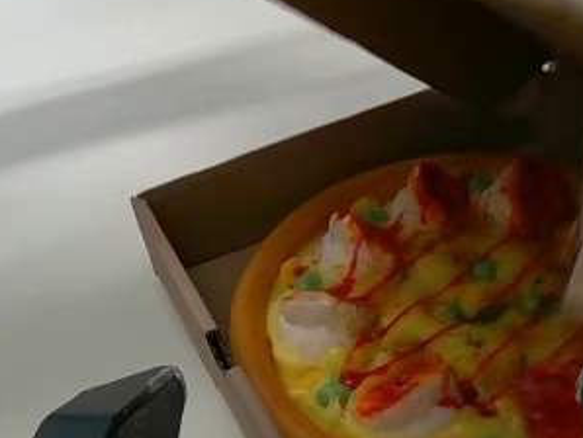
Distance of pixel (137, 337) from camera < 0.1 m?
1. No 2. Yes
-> 1. No
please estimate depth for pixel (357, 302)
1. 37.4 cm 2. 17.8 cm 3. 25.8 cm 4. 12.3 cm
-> 3. 25.8 cm
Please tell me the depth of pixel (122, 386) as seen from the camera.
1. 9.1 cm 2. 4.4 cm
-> 1. 9.1 cm
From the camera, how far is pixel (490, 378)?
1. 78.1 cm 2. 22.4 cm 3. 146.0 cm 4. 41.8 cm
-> 2. 22.4 cm
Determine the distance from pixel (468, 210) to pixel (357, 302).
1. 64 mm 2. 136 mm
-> 1. 64 mm
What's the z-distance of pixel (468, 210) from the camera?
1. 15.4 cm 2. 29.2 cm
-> 2. 29.2 cm
